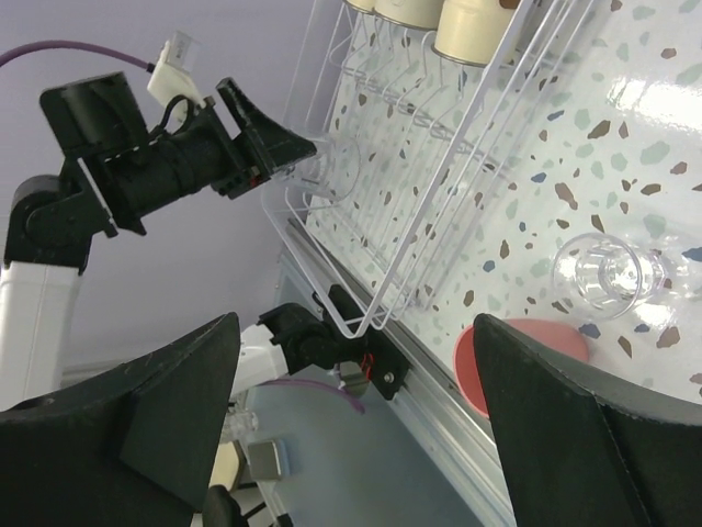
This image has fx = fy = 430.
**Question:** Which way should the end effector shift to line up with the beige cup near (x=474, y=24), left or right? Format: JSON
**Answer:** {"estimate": "right"}

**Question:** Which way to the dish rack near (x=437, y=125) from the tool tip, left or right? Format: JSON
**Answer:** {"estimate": "right"}

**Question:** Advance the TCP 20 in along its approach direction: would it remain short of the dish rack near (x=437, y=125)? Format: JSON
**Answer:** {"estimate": false}

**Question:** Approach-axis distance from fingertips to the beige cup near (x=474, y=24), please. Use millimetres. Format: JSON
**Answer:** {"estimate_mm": 301}

